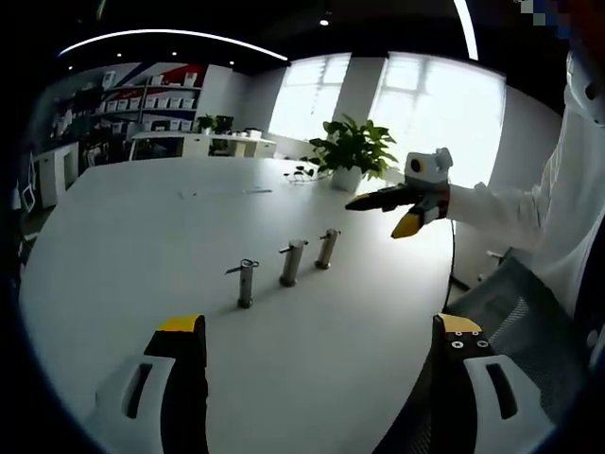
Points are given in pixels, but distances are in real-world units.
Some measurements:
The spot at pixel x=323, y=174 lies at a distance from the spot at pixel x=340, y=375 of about 1.054 meters.
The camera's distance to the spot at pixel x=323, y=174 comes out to 1.109 meters.
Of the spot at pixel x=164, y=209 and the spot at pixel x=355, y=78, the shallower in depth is the spot at pixel x=164, y=209.
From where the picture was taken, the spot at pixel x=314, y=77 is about 2.925 meters away.
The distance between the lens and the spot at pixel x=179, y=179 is 0.531 meters.
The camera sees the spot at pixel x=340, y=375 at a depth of 0.165 meters.
